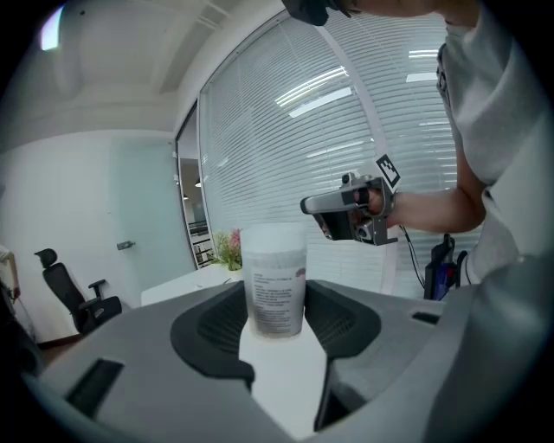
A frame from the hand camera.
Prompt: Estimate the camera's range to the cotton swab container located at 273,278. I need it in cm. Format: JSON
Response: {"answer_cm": 7.3}

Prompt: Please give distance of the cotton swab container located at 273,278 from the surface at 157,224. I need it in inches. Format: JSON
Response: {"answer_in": 75.4}

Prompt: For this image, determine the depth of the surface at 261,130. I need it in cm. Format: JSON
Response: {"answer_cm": 55.5}

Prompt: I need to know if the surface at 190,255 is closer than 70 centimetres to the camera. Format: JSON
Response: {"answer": false}

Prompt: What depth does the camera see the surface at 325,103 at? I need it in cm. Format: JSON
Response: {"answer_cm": 36.4}

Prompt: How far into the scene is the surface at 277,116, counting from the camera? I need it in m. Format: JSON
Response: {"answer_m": 0.493}

